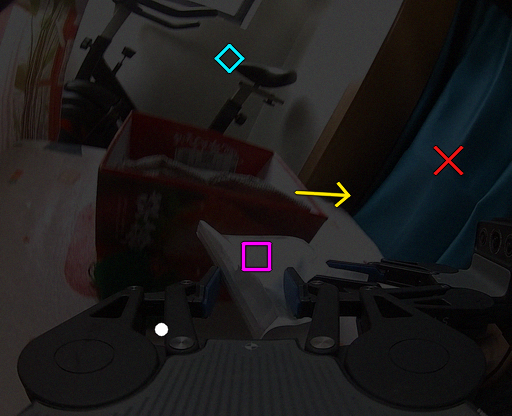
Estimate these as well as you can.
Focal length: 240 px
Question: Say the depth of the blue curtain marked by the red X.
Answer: 44.0 centimetres

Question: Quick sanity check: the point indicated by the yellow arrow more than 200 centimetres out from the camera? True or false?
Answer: False

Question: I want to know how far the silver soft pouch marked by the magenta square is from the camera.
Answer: 17.2 centimetres

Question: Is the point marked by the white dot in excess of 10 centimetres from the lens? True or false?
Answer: True

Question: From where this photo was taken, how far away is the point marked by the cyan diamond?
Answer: 99.3 centimetres

